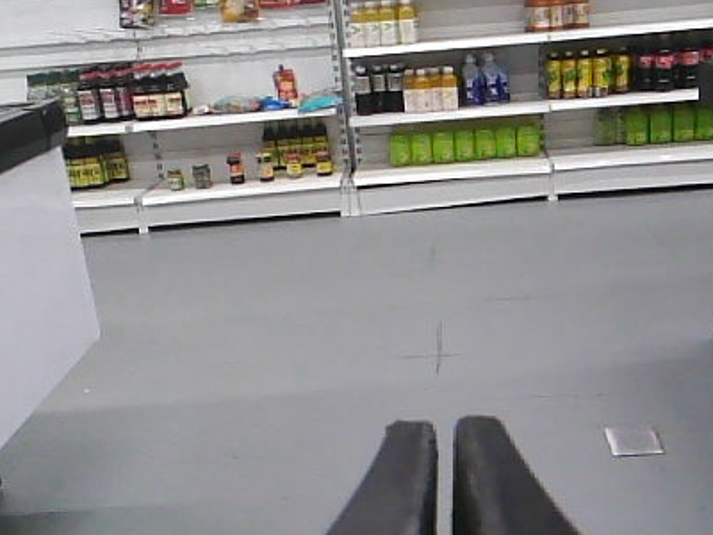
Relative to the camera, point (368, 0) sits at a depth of 13 ft.
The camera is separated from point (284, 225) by 13 ft.
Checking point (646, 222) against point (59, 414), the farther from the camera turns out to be point (646, 222).
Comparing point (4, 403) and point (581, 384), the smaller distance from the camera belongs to point (4, 403).
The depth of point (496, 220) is 12 ft.
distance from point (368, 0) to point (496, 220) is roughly 4 ft
